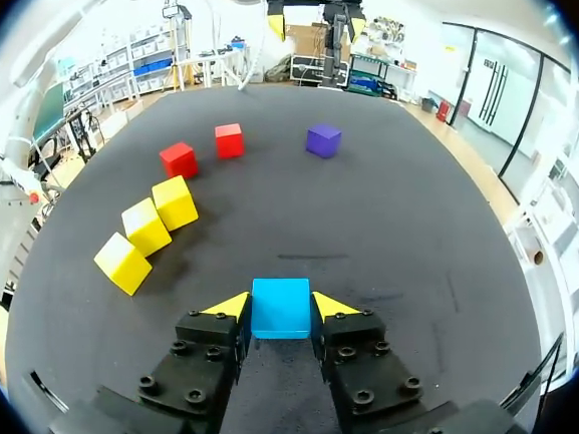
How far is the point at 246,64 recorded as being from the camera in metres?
3.070

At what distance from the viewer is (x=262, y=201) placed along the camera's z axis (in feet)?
0.634

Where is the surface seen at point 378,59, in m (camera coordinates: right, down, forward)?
(1.682, -2.958, 2.899)

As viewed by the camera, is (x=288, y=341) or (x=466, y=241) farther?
(x=466, y=241)

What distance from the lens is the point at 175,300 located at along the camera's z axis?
0.125 metres

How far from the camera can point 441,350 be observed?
0.105m

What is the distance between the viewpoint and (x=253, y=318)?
9.4 cm

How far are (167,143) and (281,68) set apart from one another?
3.873 metres

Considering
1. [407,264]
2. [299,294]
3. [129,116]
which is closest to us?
[299,294]

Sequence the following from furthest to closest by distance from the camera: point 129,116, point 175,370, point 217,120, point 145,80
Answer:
point 145,80
point 129,116
point 217,120
point 175,370

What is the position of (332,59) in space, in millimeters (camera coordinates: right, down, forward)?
(479, -1736, 1828)

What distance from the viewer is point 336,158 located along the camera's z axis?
0.251 metres

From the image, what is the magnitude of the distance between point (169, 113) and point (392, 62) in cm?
459.2

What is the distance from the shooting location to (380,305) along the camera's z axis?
0.438 feet

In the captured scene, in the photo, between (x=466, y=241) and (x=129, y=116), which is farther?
(x=129, y=116)

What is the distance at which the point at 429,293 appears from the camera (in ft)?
0.454

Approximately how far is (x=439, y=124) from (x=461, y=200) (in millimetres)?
3894

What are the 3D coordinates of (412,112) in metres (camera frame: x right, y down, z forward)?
(2.170, -1.835, 2.937)

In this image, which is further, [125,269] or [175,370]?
[125,269]

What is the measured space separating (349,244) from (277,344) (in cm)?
9.7

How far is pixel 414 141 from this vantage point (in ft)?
1.056

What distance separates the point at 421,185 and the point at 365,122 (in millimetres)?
176

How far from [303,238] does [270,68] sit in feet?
13.688
